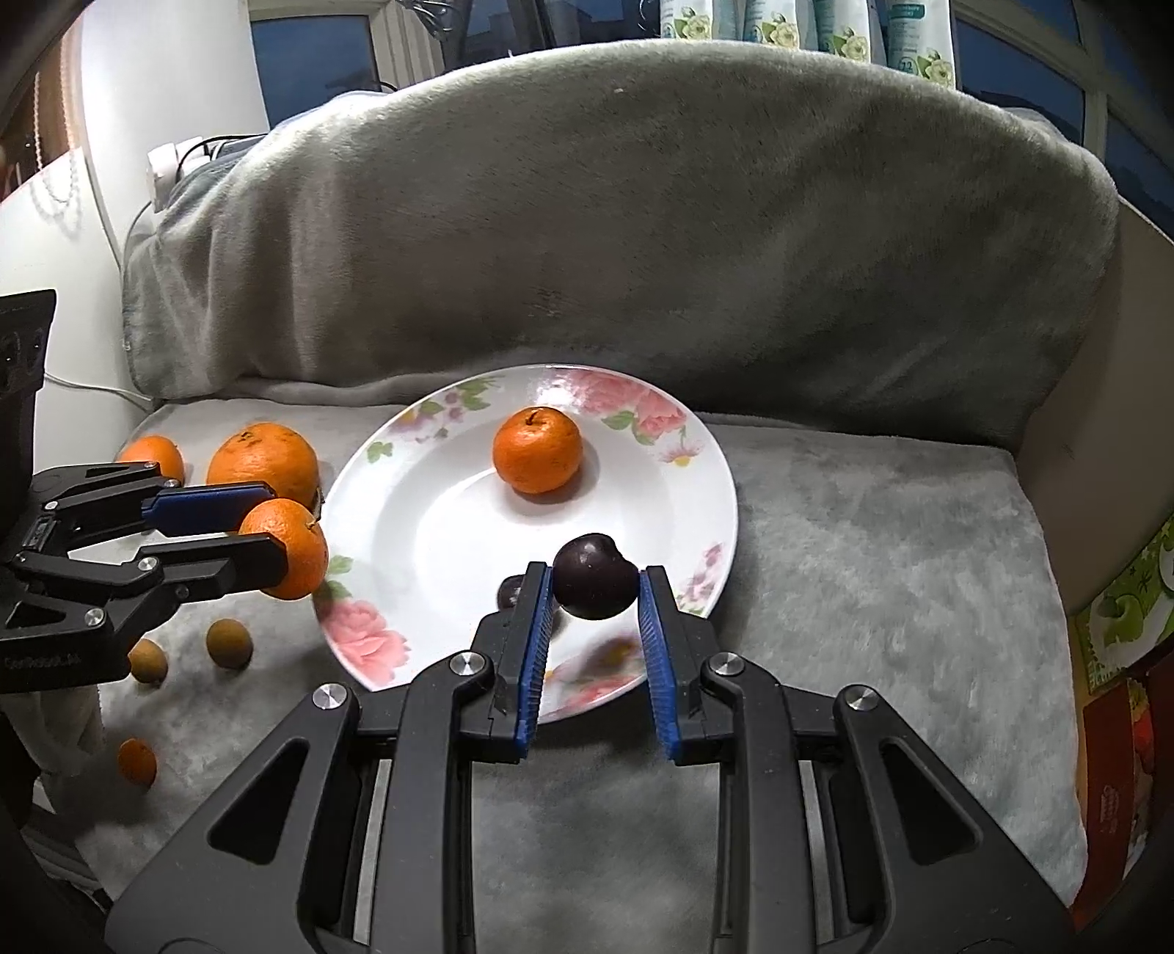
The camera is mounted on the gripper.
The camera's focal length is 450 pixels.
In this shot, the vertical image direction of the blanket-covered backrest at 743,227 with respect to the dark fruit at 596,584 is up.
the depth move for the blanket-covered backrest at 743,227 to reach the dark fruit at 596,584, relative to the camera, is closer
